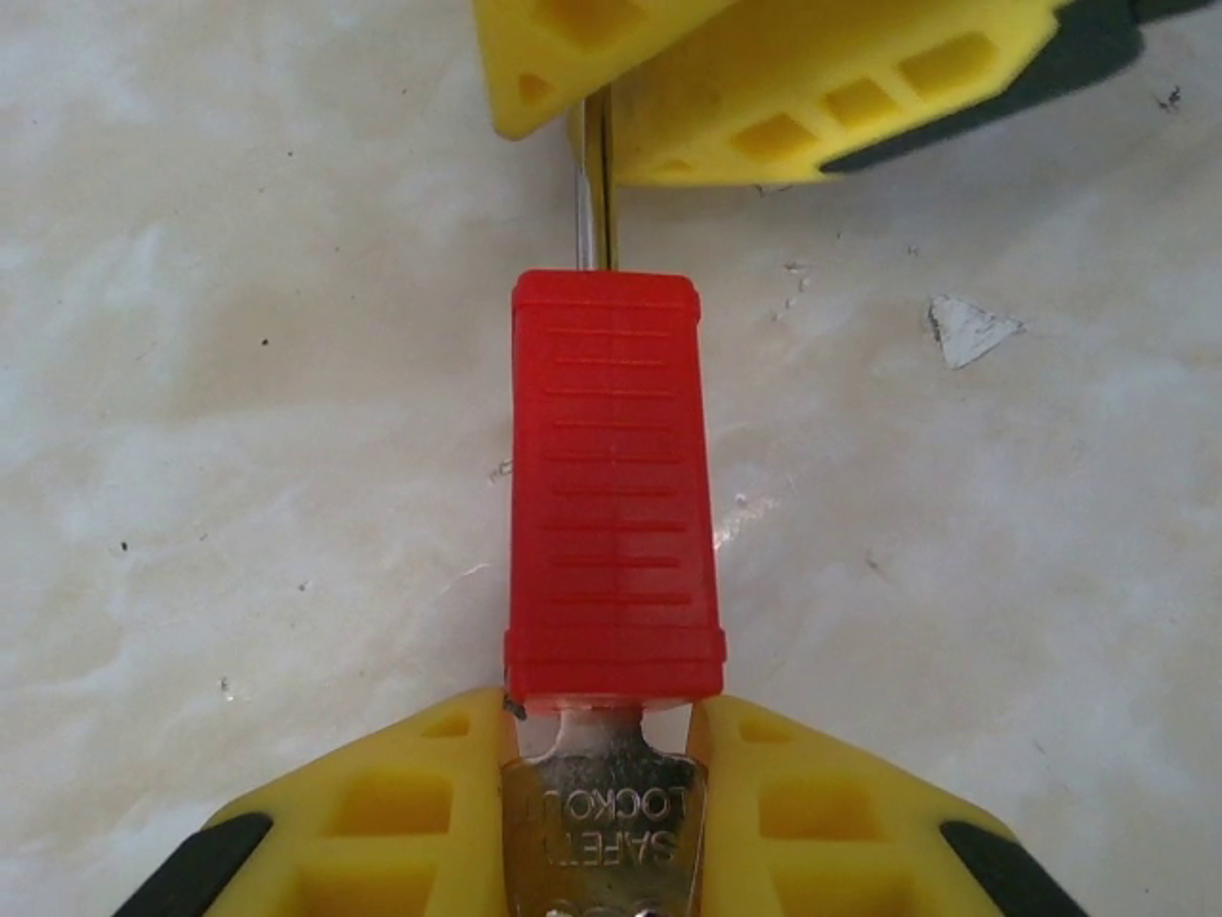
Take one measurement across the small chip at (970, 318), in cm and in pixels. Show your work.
Real size: about 1.0 cm
Edge pixels: (959, 298), (988, 350)
Size in the image = sqrt((988 - 959)^2 + (350 - 298)^2) = 60 px
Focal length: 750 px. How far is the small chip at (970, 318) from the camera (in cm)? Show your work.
Distance = focal length * real size / size in the image = 750 * 1.0 / 60 = 12.5 cm
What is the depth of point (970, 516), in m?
0.118
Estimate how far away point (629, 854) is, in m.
0.082
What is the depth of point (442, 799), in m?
0.070
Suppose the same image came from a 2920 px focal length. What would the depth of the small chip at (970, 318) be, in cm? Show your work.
Distance = focal length * real size / size in the image = 2920 * 1.0 / 60 = 48.7 cm
